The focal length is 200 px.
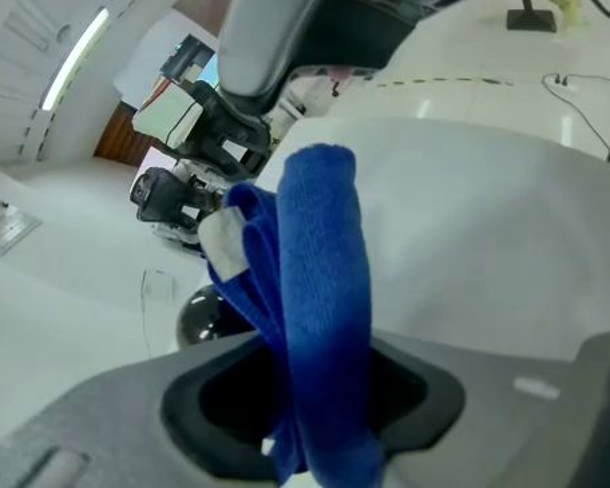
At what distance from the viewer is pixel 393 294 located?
5.77 inches

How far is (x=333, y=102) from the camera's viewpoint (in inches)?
62.72

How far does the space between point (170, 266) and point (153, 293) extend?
39.6cm

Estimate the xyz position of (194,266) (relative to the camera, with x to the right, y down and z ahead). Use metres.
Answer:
(-0.937, 0.203, 1.589)

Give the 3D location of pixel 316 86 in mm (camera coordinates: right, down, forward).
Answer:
(136, -1790, 1911)

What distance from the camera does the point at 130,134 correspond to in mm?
3205

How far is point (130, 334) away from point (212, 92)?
1388 mm

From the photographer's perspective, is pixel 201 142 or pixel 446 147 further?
pixel 201 142

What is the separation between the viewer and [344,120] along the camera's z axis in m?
0.252

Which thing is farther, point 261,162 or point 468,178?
point 261,162

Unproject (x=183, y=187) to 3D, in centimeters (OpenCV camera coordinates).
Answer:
(-109.5, -49.9, 161.5)

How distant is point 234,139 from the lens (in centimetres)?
118.8

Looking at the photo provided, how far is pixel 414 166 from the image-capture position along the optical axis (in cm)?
16.4

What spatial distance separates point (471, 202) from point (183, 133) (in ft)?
4.198

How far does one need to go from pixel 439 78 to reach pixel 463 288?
156.4 cm

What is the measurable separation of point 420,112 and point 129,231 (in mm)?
2371

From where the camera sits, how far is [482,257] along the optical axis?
0.361 ft

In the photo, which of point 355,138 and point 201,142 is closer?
point 355,138

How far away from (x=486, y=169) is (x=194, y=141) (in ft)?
4.574

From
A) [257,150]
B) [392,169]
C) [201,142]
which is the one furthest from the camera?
[257,150]

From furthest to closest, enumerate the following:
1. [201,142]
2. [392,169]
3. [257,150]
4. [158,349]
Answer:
[257,150]
[201,142]
[158,349]
[392,169]

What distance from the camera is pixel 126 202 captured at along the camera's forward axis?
196.7 centimetres

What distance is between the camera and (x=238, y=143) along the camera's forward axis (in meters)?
1.205
